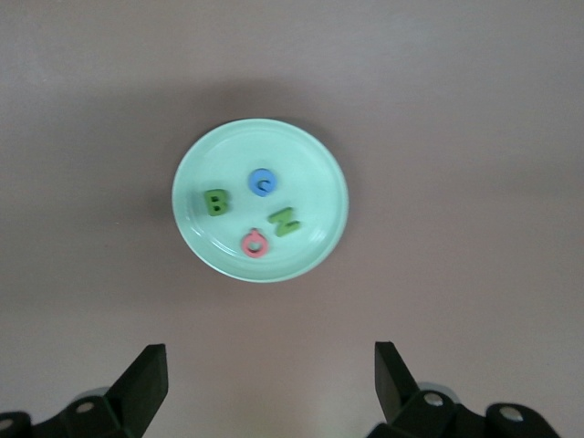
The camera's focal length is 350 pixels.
Based on the wrist camera, what up or down move of the end effector aligns it with the plate at (211, 153)?
a. 10.7 cm up b. 10.7 cm down
a. 10.7 cm up
To grab the plate at (211, 153), do I steer left or right?
a. left b. right
a. left
